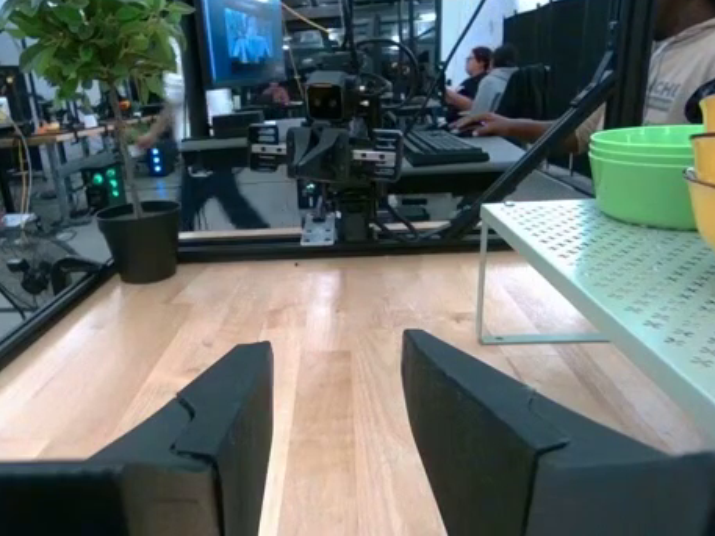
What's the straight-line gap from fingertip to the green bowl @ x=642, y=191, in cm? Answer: 33.8 centimetres
